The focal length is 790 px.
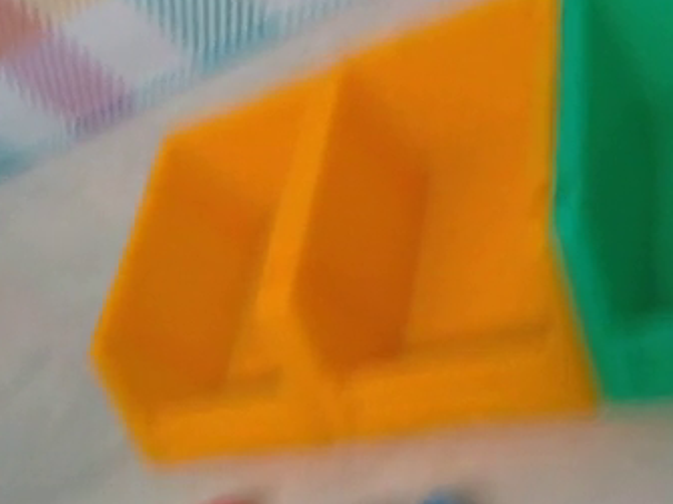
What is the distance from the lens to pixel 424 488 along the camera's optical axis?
1.058ft

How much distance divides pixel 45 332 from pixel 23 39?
27.4 centimetres

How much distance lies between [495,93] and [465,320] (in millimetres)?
113

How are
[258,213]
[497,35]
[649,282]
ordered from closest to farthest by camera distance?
[649,282], [497,35], [258,213]

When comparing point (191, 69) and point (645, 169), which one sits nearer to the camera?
point (645, 169)

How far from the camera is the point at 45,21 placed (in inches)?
27.91

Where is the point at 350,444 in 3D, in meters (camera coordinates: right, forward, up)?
(0.007, 0.361, -0.089)

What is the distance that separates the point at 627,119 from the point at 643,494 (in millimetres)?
151

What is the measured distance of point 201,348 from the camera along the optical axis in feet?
1.433

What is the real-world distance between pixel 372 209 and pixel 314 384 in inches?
3.57

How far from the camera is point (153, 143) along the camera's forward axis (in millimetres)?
663

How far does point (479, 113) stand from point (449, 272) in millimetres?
83

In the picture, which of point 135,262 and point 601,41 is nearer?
point 601,41

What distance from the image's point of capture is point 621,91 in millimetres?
315

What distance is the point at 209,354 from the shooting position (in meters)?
0.440

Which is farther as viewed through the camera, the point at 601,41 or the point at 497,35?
the point at 497,35

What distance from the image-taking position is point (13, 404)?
22.88 inches

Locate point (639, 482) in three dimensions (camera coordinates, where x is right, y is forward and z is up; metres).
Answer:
(0.108, 0.264, -0.082)

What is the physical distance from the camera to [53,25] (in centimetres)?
71.1

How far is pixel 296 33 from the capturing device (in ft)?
2.074

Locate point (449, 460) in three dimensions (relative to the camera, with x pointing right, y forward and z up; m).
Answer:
(0.047, 0.322, -0.087)

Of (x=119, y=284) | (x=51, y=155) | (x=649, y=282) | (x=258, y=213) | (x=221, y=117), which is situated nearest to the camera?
(x=649, y=282)

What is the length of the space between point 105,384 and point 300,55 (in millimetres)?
309
